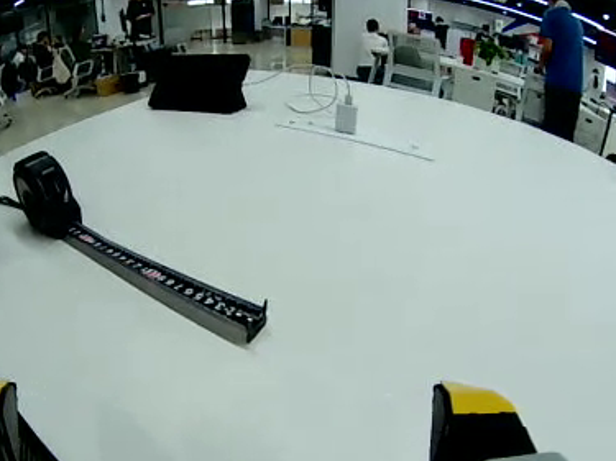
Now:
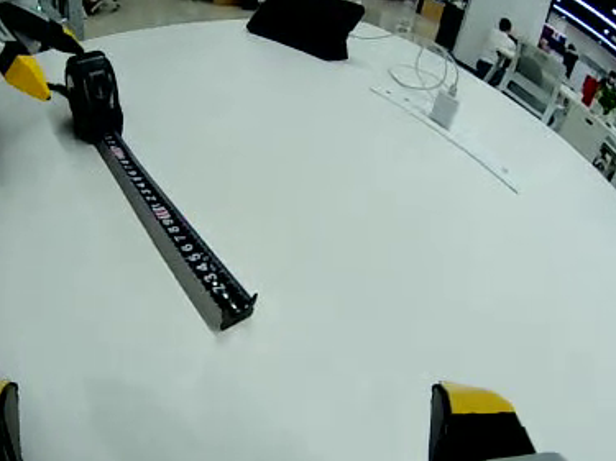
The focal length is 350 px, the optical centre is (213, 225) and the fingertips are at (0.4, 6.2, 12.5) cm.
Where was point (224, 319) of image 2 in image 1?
[248, 332]
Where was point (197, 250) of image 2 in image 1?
[198, 290]
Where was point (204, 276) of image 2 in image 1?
[214, 307]
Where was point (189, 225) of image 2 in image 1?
[182, 274]
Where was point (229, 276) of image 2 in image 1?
[235, 299]
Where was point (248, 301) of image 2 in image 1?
[260, 310]
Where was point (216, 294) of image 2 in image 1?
[231, 316]
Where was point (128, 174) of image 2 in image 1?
[106, 253]
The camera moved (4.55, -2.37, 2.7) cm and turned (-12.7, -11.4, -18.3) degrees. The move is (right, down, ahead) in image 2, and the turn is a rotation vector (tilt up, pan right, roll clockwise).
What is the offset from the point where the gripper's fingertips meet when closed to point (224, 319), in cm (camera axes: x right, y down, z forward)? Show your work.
Match in image 1: (248, 332)
Lens distortion: small
Corrected for the turn = (248, 332) rotated by (12.7, 11.4, 18.3) degrees = (293, 271)
Disparity in x = 293 − 224 = 69 px
Pixels from centre = 293 − 213 = 80 px
Depth = (focal length × move right − pixels from centre × move ahead) / disparity = (350 × 4.55 − 80 × 2.7) / 69 = (1592.5 − 216) / 69 = 1376.5 / 69 = 19.9 cm
Right of the camera ≈ 0.7 cm
Down from the camera ≈ 5.5 cm
Offset = (right, down, depth) − fingertips = (0.7, 5.5, 19.9) − (0.4, 6.2, 12.5) = (0.3, -0.7, 7.4) cm
Between the fingers? no
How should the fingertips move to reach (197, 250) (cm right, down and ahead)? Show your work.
Match in image 1: (198, 290)
Lens distortion: small
Corrected for the turn = (198, 290) rotated by (12.7, 11.4, 18.3) degrees = (260, 216)
Disparity in x = 260 − 197 = 63 px
Pixels from centre = 260 − 213 = 47 px
Depth = (focal length × move right − pixels from centre × move ahead) / disparity = (350 × 4.55 − 47 × 2.7) / 63 = (1592.5 − 126.9) / 63 = 1465.6 / 63 = 23.3 cm
Right of the camera = (x − centre x) × depth / focal length = (197 − 213) × 23.3 / 350 = -1.1 cm
Down from the camera = (y − centre y) × depth / focal length = (250 − 225) × 23.3 / 350 = 1.7 cm
Offset = (right, down, depth) − fingertips = (-1.1, 1.7, 23.3) − (0.4, 6.2, 12.5) = (-1.5, -4.5, 10.8) cm
Between the fingers? no
